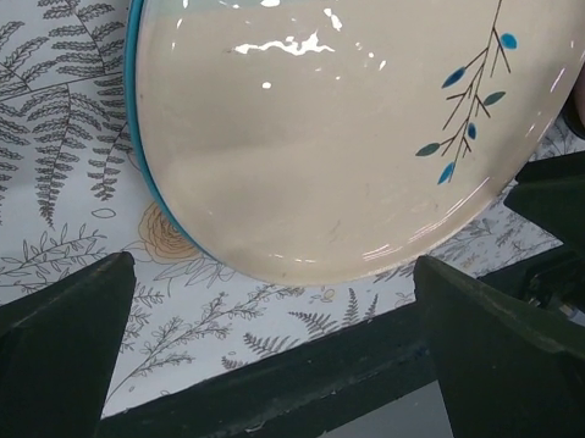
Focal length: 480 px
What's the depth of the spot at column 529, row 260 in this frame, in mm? 414 mm
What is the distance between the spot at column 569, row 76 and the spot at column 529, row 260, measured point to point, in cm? 21.8 cm
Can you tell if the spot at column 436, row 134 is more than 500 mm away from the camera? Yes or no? No
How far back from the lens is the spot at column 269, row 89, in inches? 6.7 in
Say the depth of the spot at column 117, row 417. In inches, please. 10.3 in
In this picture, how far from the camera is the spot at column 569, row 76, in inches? 9.2 in
